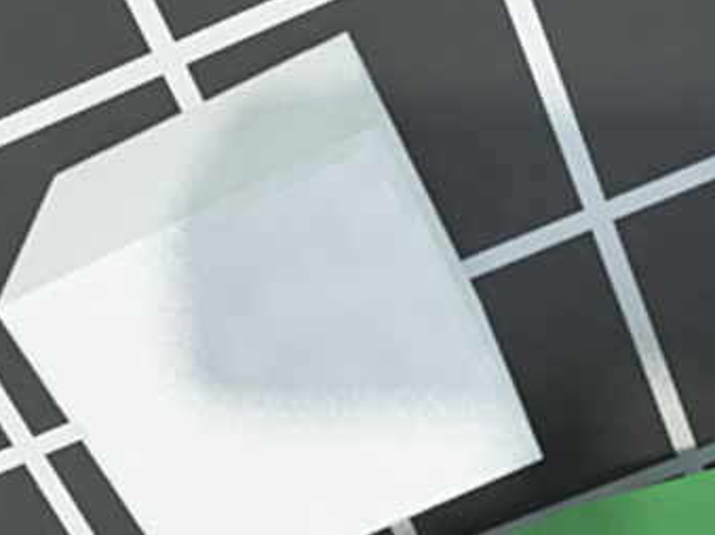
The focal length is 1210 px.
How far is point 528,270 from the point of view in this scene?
0.175 m

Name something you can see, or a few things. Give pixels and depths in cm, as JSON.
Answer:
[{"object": "cube", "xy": [264, 327], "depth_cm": 12.6}]

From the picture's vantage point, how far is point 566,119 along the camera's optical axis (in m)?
0.166

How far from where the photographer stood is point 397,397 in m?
0.131

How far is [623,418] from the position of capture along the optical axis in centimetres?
18.6

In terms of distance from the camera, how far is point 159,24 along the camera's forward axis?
0.156 m

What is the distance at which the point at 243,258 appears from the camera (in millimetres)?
123

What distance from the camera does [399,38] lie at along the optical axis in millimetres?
159

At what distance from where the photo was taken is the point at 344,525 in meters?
0.137

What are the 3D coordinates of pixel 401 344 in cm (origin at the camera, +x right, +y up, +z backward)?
(0.5, -0.8, -12.8)
